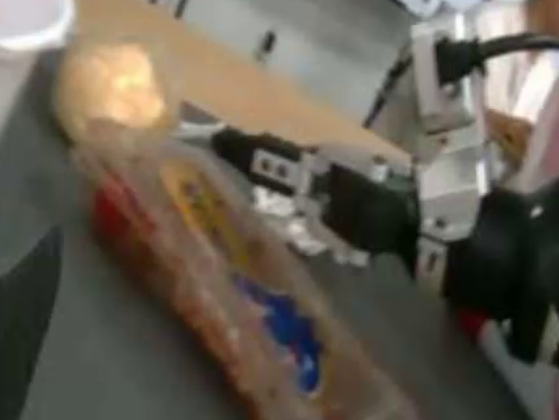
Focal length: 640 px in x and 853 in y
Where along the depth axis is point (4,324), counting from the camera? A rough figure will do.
101 millimetres
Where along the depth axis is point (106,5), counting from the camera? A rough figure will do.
695 millimetres
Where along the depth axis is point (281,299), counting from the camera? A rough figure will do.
318 millimetres
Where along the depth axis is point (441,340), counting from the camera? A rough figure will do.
517 millimetres
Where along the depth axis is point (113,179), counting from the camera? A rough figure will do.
320 millimetres
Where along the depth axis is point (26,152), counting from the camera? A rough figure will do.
366 millimetres
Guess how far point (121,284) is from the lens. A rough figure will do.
328 millimetres
